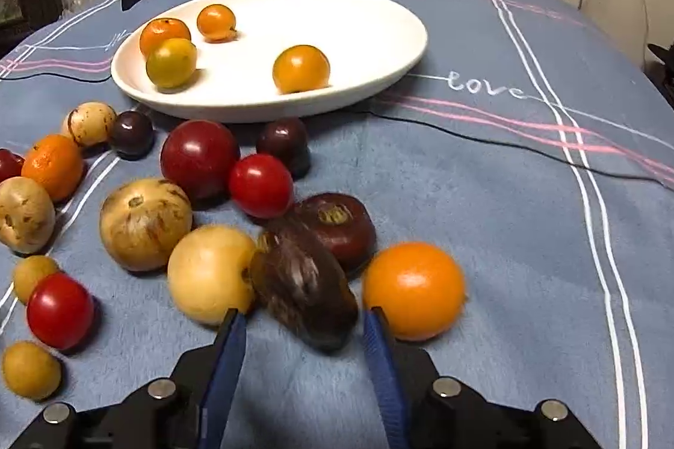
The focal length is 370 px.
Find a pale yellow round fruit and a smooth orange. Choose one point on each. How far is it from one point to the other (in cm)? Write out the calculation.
Pale yellow round fruit: at (210, 274), depth ≈ 12.8 cm
Smooth orange: at (414, 288), depth ≈ 11.9 cm
Difference in the image plane ≈ 7.0 cm
Depth difference = 12.8 - 11.9 = 0.9 cm
Straight-line distance = √(difference in the image plane² + depth difference²) = √(7.0² + 0.9²) = 7.1 cm
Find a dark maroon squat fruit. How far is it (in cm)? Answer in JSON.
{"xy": [338, 226], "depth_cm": 15.1}
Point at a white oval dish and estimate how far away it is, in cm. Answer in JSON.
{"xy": [388, 71], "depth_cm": 20.5}
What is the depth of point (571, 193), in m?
0.181
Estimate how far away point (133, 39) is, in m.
0.277
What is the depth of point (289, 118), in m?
0.186
